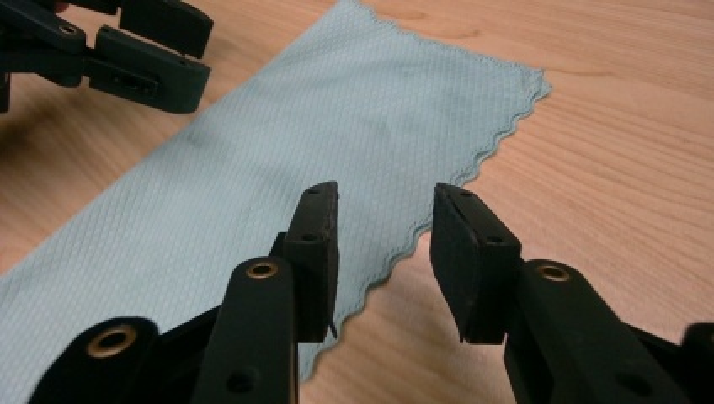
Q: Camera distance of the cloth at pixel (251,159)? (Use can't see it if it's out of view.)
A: around 16.9 centimetres
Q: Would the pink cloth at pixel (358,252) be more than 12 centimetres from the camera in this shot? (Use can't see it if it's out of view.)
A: can't see it
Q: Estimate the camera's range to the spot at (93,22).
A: around 24.8 centimetres
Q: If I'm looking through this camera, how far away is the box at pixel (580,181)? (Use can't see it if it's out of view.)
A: can't see it
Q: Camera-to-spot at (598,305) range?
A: around 6.2 centimetres
